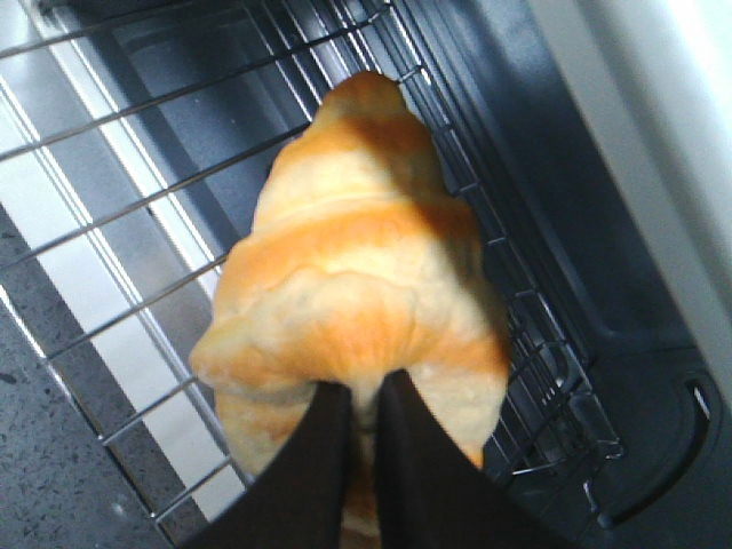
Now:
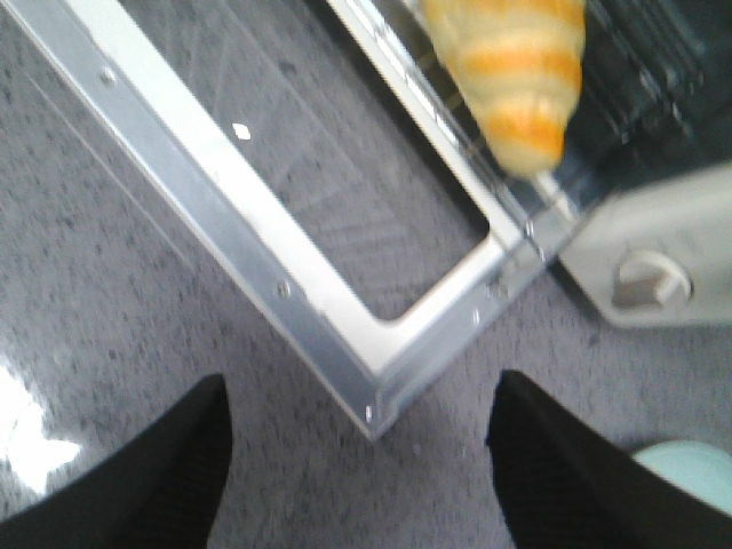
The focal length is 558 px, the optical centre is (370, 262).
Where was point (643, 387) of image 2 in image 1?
out of view
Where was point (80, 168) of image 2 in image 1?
out of view
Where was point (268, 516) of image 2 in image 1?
out of view
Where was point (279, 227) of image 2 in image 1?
out of view
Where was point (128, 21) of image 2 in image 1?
out of view
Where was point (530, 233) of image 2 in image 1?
out of view
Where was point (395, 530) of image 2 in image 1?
out of view
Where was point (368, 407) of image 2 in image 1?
out of view
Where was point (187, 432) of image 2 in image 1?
on the gripper
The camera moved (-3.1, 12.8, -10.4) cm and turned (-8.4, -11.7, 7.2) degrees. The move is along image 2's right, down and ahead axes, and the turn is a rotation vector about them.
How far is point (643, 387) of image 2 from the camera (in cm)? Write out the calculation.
Match in image 1: out of view, so can't triangulate
Depth by eye ≈ 38.1 cm
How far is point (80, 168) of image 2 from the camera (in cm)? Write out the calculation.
Match in image 1: out of view, so can't triangulate
Depth by eye ≈ 26.0 cm
